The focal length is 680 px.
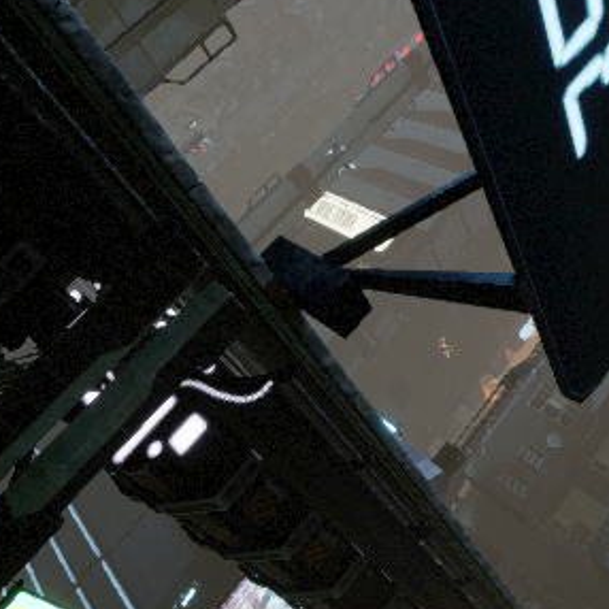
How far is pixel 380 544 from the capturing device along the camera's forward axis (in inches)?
341

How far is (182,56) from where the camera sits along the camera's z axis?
15.3 meters

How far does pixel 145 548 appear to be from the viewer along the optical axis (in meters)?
21.1

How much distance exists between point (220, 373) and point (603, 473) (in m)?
26.5

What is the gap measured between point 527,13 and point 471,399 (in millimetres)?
48746

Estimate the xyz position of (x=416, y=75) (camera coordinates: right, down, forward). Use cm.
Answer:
(596, -1228, 3485)

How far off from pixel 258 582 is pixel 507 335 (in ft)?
144

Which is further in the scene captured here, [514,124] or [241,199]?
[241,199]

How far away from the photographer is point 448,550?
38.0ft

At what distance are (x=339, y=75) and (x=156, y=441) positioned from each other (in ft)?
216

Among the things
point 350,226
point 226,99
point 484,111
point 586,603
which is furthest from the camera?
point 226,99

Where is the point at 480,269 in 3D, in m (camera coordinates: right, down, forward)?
(11.39, -2.51, 44.25)

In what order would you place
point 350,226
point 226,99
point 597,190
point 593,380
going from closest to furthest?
point 597,190
point 593,380
point 350,226
point 226,99

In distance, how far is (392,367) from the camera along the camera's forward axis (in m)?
42.6

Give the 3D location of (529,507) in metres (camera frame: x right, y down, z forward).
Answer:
(8.74, 7.66, 27.93)

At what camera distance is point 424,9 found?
8.55ft

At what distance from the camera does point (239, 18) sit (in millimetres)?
70788

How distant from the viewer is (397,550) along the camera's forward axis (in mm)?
8815

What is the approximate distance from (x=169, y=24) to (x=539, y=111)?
1303cm

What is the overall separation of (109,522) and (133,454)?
673 inches

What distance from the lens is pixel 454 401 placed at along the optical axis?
49481mm

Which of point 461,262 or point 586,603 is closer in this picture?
point 586,603

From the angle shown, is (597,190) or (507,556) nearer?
(597,190)
